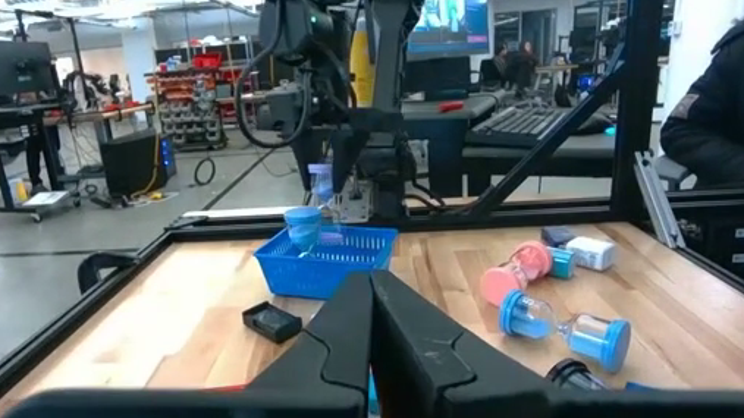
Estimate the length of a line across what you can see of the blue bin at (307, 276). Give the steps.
Real size ≈ 15.0 cm
Edge pixels: (260, 262), (388, 262)
Size in the image = 388 − 260 = 128 px
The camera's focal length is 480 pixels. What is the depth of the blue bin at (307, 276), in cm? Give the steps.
Depth = focal length × real size ÷ size in the image = 480 × 15.0 ÷ 128 = 56.2 cm
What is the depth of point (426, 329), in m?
0.075
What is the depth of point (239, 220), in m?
0.829
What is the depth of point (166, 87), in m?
5.335
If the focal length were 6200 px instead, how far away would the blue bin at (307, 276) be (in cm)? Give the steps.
Depth = focal length × real size ÷ size in the image = 6200 × 15.0 ÷ 128 = 726.6 cm
